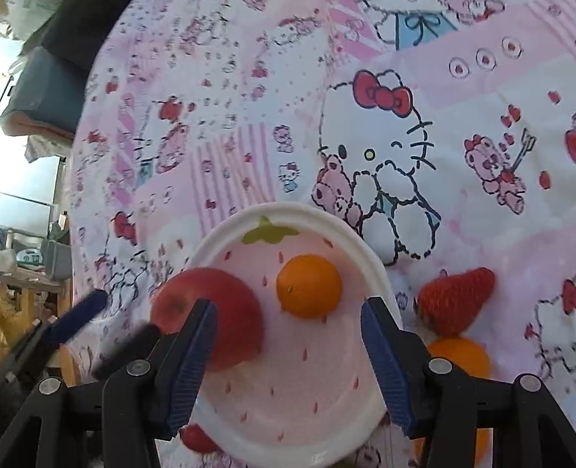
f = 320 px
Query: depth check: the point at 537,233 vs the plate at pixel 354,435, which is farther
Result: the plate at pixel 354,435
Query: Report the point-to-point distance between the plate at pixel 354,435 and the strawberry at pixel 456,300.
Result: 102 millimeters
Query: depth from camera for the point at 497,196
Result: 154 millimeters
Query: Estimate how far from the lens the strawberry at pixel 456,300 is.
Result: 146 millimeters
